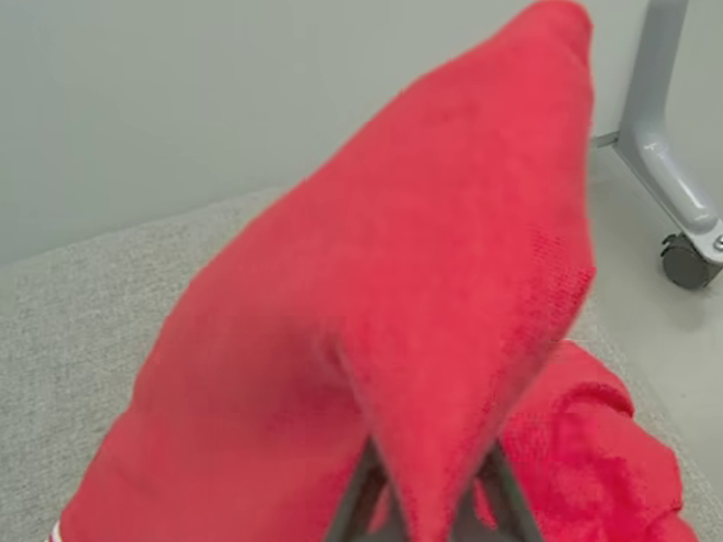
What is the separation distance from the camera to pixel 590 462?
245 mm

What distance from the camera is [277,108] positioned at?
0.674m

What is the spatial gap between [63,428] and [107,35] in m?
0.370

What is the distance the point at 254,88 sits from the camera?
0.653 meters

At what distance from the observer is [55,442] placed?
301 millimetres

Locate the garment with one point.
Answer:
[404, 284]

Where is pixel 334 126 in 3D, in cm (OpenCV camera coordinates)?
(-2.3, -12.8, 70.3)

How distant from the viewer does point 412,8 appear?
65.0 cm

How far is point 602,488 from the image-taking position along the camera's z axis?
0.244 meters

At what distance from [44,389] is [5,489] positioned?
0.048 m

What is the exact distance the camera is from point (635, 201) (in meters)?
0.887

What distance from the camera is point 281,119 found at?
68.1 centimetres

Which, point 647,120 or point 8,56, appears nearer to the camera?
point 8,56

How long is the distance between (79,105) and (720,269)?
24.51 inches

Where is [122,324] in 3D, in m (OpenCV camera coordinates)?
(-0.109, 0.025, 0.349)

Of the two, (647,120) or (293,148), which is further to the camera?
(647,120)

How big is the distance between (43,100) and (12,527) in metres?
0.408
